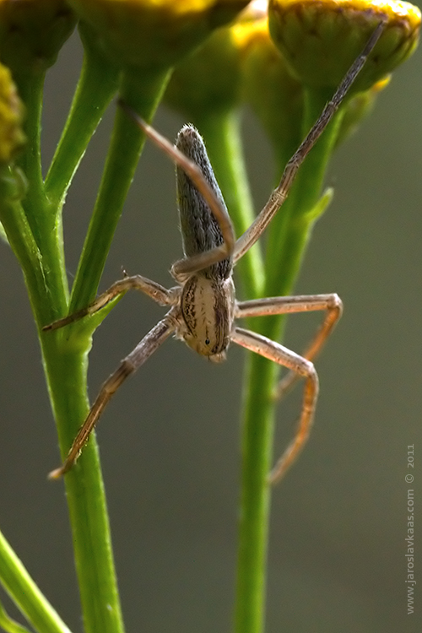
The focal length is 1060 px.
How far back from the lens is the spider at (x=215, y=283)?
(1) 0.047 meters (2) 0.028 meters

1

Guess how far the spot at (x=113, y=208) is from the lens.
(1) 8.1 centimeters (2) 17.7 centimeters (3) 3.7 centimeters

3

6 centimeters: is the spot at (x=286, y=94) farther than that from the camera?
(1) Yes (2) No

2

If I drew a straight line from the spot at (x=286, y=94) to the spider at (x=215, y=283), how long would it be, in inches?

0.3 inches

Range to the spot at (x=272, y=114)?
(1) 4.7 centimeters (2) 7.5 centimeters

1

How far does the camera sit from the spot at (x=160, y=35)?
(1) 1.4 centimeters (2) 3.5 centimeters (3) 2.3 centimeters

2

